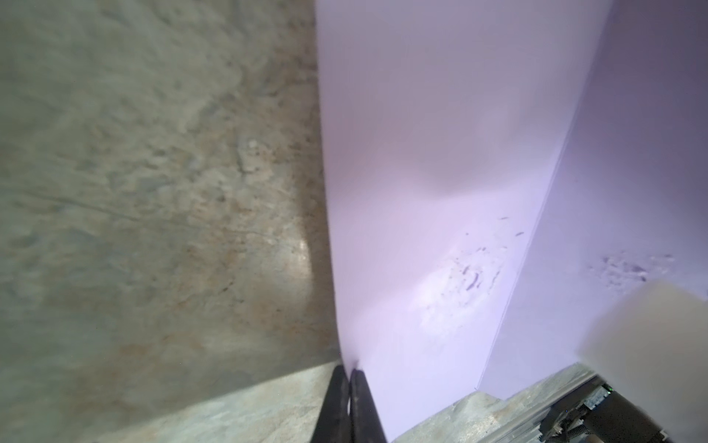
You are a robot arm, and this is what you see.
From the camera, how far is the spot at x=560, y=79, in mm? 74mm
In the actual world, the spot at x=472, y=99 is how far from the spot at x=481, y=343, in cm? 12.5cm
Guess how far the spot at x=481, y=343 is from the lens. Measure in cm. 14.0cm
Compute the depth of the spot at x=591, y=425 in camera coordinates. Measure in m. 0.338m
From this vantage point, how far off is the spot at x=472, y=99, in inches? 2.6in
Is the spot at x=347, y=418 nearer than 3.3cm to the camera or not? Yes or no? no
